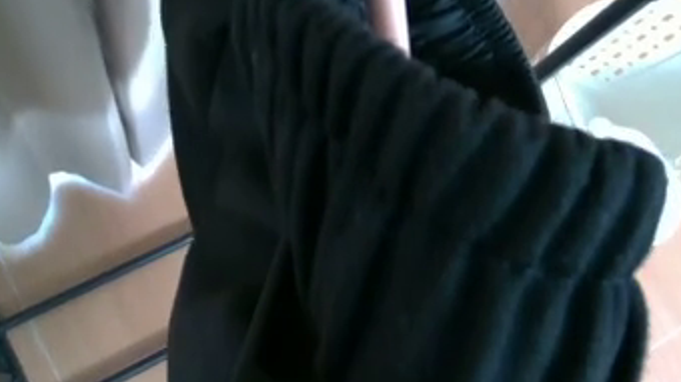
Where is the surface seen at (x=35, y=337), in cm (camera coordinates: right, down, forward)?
(-52.7, 25.3, 109.1)

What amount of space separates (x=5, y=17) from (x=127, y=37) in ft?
0.445

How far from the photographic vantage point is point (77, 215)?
3.804 ft

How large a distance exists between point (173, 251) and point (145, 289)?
3.32 inches

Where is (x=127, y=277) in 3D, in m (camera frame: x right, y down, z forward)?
(-0.384, 0.156, 1.151)

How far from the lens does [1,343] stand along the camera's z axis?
3.481ft

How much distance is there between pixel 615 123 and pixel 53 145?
1.107 metres

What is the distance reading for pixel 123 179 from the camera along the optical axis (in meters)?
1.099

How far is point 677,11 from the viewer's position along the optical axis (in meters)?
1.170

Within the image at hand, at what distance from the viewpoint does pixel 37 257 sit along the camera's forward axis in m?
1.126

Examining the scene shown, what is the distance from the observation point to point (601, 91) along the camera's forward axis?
50.19 inches

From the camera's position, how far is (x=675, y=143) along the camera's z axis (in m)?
1.359

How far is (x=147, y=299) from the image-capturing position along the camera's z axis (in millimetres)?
1149

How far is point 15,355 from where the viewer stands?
107.2 cm

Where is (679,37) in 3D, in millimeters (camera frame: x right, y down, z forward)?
(612, -277, 1190)
